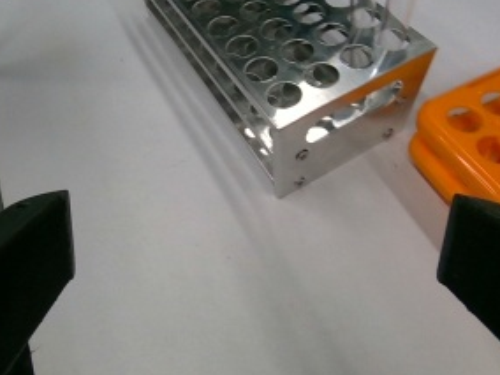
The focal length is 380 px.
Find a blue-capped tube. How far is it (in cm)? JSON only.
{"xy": [397, 27], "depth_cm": 20.7}
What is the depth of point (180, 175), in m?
0.276
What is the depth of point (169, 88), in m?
0.321
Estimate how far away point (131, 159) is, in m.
0.290
